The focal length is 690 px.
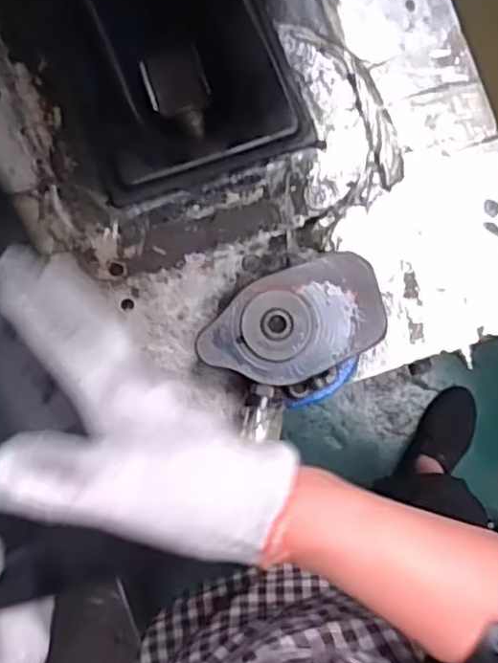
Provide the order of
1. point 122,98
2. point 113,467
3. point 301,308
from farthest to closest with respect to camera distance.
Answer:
1. point 122,98
2. point 301,308
3. point 113,467

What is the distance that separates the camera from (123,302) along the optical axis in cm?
48.4

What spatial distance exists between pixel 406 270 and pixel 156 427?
0.242 m

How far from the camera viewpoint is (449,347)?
0.476m

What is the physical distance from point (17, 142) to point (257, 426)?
262 mm

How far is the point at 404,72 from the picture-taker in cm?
48.4

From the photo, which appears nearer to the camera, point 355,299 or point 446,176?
point 355,299

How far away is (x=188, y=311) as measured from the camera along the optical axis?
48.2 centimetres

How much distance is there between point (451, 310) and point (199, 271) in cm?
17.9

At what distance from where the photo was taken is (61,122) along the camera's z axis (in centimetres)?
49.0

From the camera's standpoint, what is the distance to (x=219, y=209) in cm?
48.6

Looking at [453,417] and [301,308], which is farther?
[453,417]

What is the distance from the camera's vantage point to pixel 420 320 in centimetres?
47.8

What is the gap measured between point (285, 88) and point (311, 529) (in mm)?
314

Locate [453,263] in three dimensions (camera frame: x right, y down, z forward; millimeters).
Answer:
(145, -48, 482)

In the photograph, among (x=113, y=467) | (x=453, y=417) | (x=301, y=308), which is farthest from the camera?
(x=453, y=417)

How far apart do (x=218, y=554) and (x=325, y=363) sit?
146mm

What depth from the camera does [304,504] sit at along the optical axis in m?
0.301

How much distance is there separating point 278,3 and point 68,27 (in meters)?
0.148

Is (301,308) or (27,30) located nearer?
(301,308)

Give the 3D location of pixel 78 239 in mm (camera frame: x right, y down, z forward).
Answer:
(-117, -64, 486)

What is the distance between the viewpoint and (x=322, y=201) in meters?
0.483

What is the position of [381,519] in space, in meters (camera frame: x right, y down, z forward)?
(0.060, 0.084, 0.308)
